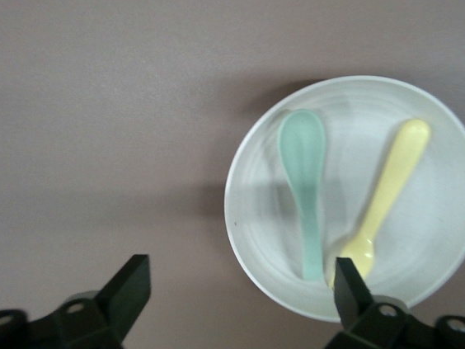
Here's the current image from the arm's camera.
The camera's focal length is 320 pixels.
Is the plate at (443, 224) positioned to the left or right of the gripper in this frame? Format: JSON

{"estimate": "right"}

